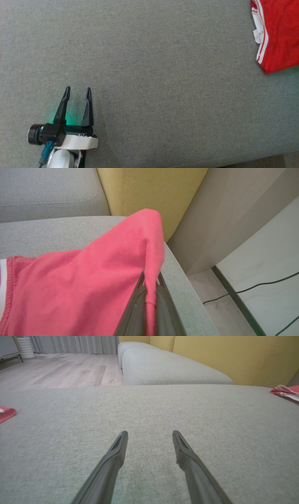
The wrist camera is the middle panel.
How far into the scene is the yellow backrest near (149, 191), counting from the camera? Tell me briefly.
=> About 13.9 inches.
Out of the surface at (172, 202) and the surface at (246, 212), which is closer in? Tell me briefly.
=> Looks like the surface at (246, 212).
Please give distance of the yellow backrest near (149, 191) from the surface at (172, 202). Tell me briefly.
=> ~4.1 inches
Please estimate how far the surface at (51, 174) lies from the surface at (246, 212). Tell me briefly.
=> 25.6 inches or so.
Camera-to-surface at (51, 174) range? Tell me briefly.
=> The depth is 14.6 inches.
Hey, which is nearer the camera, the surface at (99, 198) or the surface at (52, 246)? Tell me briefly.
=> The surface at (52, 246) is closer.
